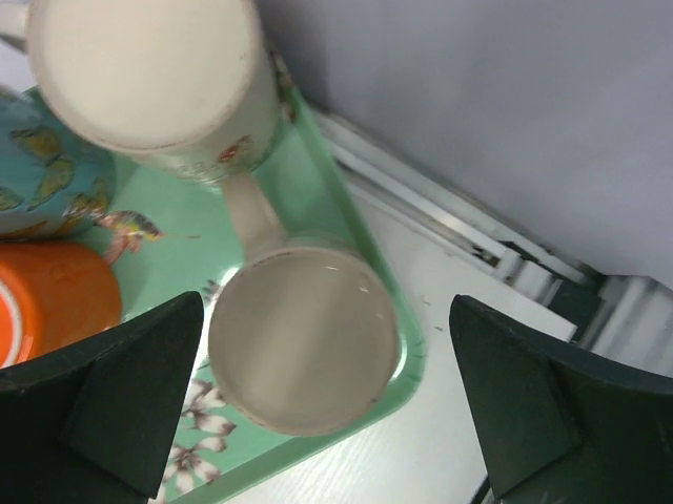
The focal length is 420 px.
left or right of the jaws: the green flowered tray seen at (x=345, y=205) right
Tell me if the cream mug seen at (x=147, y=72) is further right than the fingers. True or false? False.
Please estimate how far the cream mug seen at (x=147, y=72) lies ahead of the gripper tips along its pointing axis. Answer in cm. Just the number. 9.3
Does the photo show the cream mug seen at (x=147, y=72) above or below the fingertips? Above.
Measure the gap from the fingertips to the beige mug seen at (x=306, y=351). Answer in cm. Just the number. 2.3
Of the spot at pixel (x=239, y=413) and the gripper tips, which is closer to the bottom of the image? The spot at pixel (x=239, y=413).
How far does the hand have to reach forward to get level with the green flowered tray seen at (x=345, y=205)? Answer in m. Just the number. 0.126
